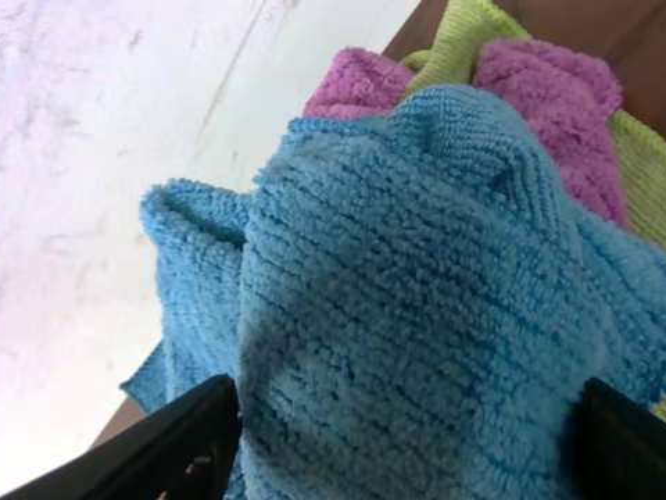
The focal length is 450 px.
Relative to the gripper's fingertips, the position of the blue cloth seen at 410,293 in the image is higher.
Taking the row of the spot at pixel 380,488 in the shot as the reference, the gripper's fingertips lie above it.
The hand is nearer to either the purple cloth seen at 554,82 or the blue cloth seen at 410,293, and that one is the blue cloth.
